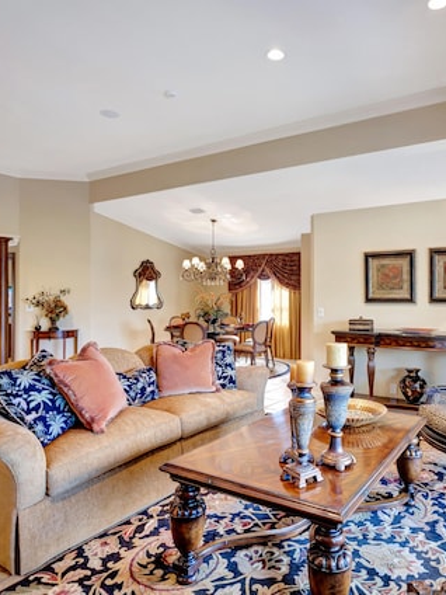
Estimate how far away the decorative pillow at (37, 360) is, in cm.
265.8
